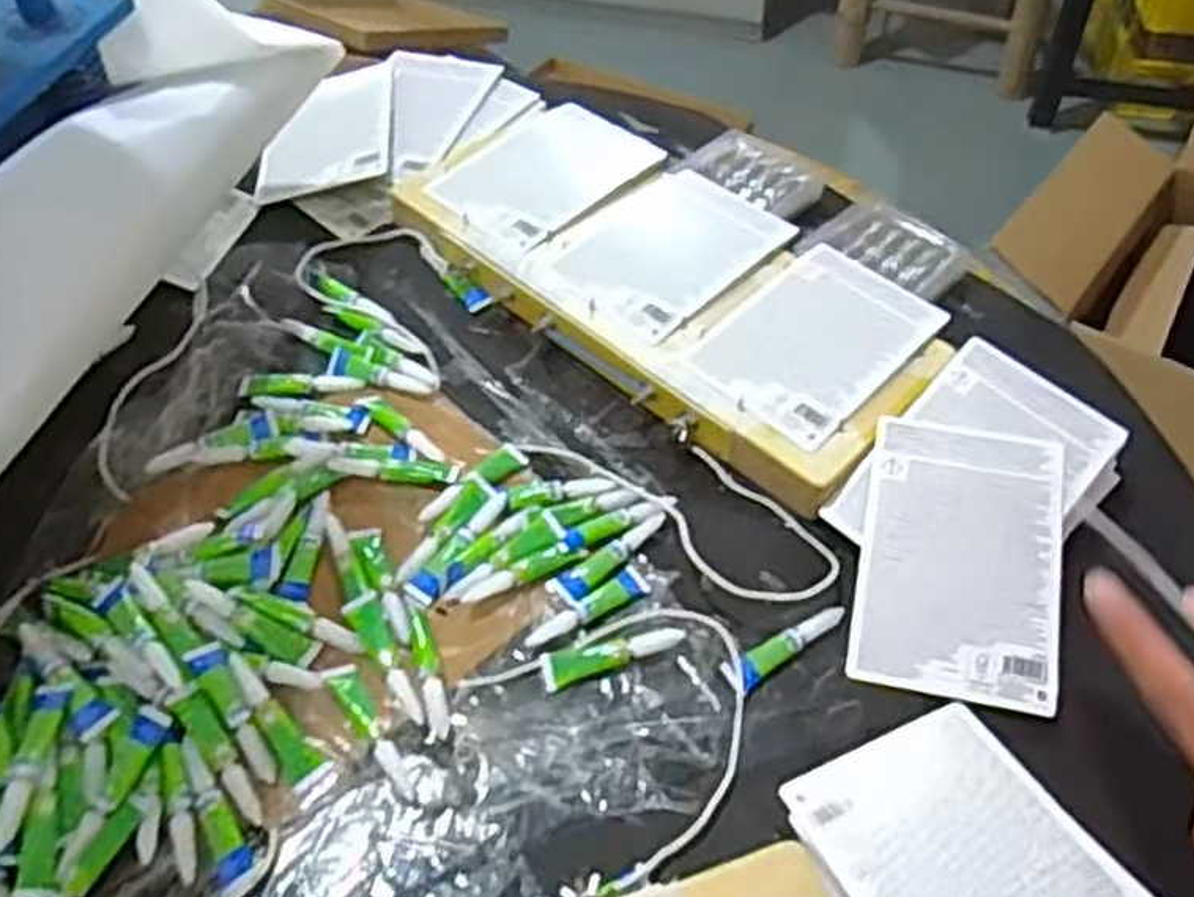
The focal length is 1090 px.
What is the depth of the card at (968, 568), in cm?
65.5
